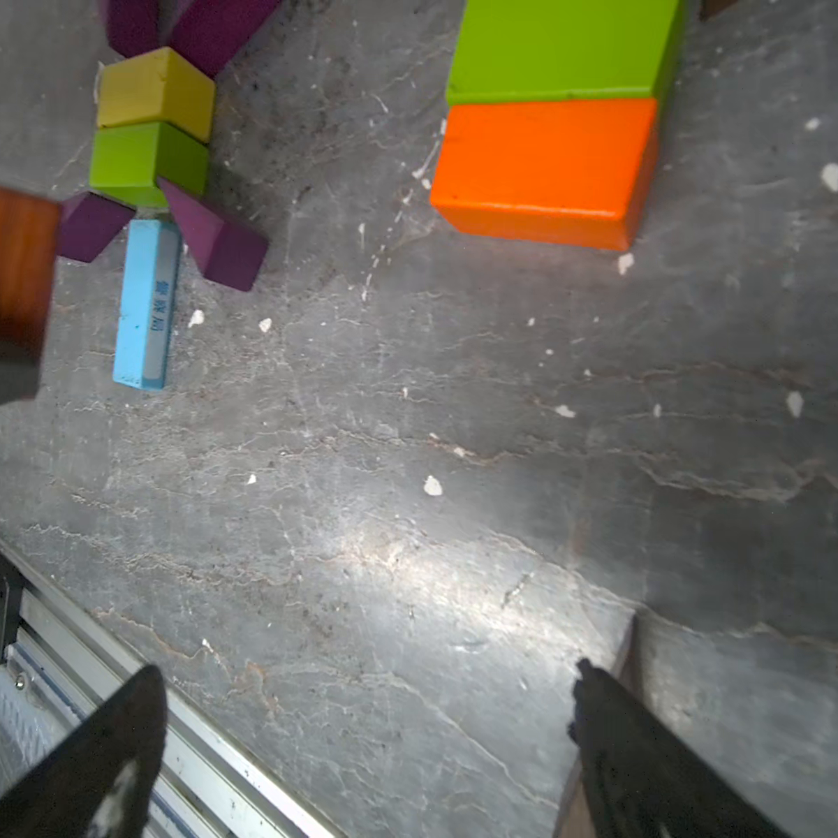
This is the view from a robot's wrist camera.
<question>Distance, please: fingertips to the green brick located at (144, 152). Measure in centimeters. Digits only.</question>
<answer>25.0</answer>
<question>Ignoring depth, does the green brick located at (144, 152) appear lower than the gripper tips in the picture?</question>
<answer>no</answer>
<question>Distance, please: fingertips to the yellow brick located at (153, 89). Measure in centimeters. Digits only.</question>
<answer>26.4</answer>
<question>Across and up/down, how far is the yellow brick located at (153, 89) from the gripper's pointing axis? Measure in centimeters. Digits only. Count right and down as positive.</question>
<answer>-11.2, -12.0</answer>
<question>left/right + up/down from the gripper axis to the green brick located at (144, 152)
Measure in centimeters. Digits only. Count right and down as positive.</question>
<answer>-11.8, -9.5</answer>
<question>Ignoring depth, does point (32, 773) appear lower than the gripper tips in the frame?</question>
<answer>yes</answer>
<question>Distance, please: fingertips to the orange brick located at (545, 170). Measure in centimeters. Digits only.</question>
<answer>13.2</answer>
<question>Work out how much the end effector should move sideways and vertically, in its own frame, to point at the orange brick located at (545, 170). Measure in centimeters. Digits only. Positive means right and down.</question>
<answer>4.6, -8.8</answer>
